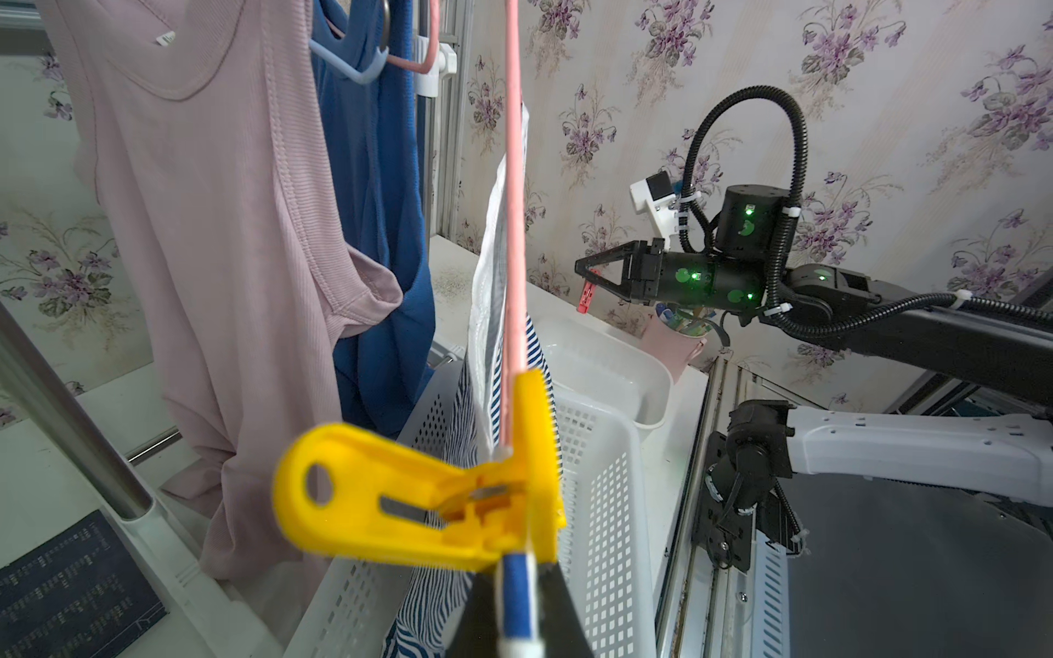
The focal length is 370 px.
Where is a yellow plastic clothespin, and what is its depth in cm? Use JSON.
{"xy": [499, 503], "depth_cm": 6.8}
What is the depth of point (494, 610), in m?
0.07
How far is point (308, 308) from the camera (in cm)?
22.0
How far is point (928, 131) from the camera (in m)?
0.51
